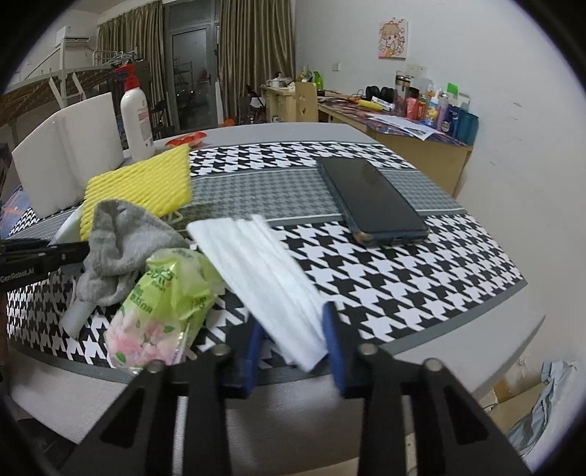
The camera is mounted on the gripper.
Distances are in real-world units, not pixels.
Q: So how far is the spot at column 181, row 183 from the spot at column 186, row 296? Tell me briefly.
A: Roughly 3.7 inches in a straight line.
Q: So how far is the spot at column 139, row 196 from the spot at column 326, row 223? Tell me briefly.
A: Roughly 6.3 inches in a straight line.
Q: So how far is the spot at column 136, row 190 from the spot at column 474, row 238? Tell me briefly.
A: Roughly 13.0 inches in a straight line.
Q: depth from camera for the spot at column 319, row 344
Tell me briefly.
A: 4.2 inches from the camera.
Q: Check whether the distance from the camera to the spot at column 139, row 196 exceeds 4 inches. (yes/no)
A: Yes
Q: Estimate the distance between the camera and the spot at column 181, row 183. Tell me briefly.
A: It's 5.9 inches away.
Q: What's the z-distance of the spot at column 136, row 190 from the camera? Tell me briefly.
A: 5.6 inches.
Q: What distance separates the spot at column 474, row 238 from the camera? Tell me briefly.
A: Roughly 7.4 inches from the viewpoint.
